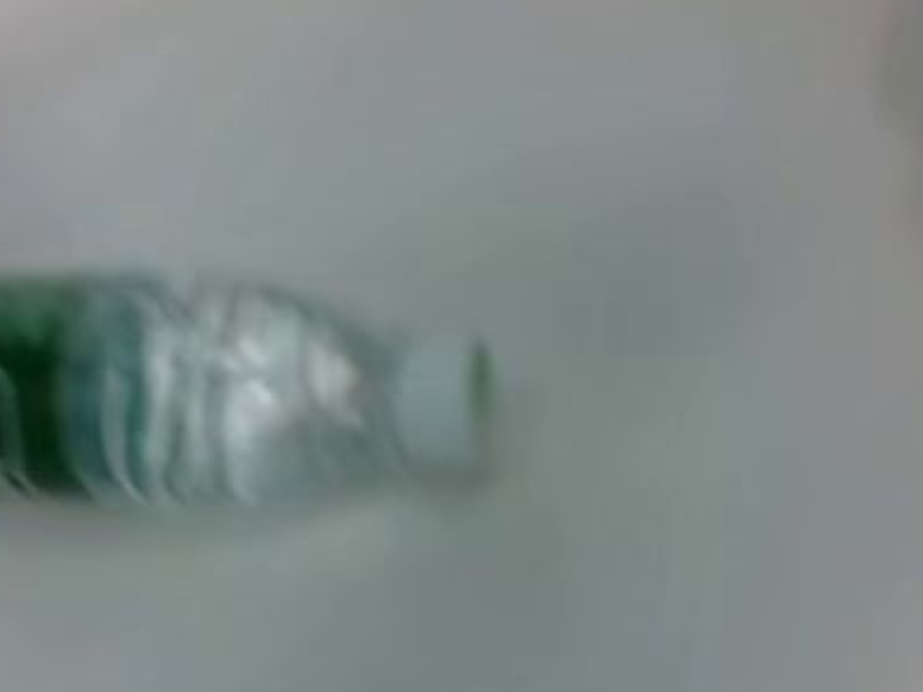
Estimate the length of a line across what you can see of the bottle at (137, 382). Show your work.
Real size ≈ 6.1 cm
Edges: (129, 510), (145, 270)
Apparent size = sqrt((145 - 129)^2 + (510 - 270)^2) = 241 px
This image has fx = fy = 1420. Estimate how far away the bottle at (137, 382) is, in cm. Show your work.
Distance = focal length * real size / apparent size = 1420 * 6.1 / 241 = 35.9 cm
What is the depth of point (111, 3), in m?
0.494
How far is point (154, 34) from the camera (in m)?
0.481
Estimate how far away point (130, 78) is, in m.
0.474
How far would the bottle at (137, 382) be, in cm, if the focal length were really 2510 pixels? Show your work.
Distance = focal length * real size / apparent size = 2510 * 6.1 / 241 = 63.5 cm
